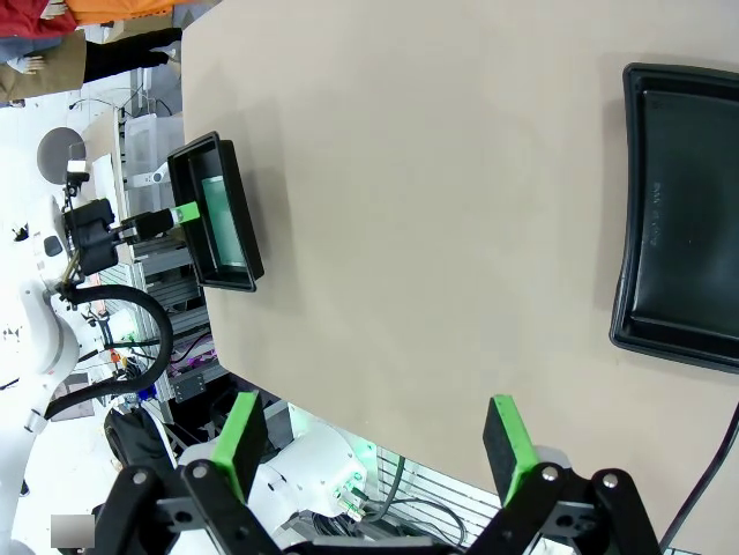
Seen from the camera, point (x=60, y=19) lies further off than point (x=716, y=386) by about 84 centimetres.
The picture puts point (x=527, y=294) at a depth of 32 centimetres.
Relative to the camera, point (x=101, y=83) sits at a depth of 232 centimetres.
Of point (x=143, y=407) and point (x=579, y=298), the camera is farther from point (x=143, y=407).
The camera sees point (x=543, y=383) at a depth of 33 centimetres.
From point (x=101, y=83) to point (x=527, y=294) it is 327 centimetres.
